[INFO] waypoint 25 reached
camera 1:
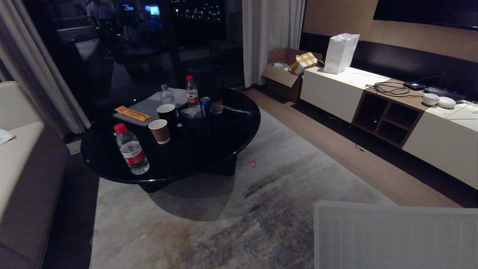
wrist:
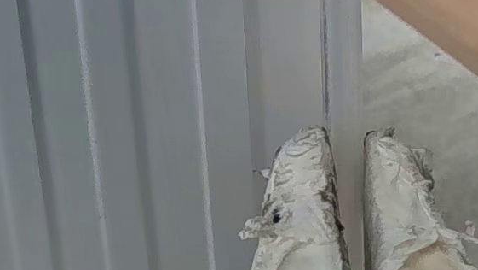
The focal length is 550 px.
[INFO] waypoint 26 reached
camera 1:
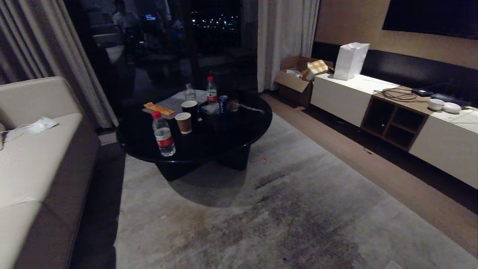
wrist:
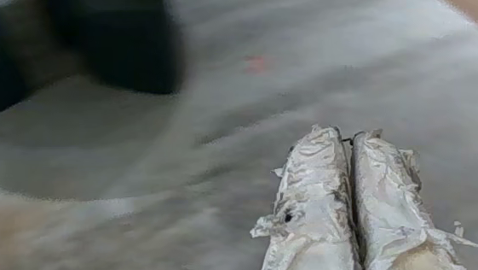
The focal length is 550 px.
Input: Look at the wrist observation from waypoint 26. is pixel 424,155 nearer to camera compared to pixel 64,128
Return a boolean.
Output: True
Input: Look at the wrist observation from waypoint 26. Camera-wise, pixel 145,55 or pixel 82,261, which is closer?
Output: Pixel 82,261, I think.
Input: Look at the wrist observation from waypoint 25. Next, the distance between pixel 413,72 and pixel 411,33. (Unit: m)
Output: 0.15 m or so.
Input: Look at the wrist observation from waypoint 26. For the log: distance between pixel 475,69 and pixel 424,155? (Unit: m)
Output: I get 0.31 m.
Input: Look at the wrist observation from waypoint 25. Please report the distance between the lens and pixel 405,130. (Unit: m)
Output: Depth: 1.00 m.
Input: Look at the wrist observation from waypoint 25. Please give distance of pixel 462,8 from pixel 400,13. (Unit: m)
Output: Somewhere around 0.15 m.
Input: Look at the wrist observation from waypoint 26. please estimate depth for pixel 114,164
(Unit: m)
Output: Roughly 1.08 m from the viewpoint.
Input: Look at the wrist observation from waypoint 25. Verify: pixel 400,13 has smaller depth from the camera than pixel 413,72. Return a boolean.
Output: False
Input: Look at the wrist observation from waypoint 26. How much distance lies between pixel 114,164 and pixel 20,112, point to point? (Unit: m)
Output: Roughly 0.33 m.
